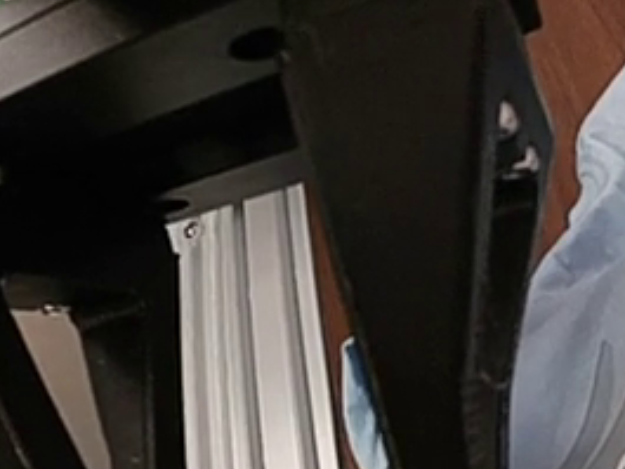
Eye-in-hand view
**Question:** How far does the camera sit from pixel (102, 218)? (in mm)
**Answer:** About 130 mm

**Question:** 200 mm — is pixel (491, 71) closer than that to the camera?
**Answer:** Yes

**Question:** i need the depth for pixel (284, 104)
(in mm)
**Answer:** About 125 mm

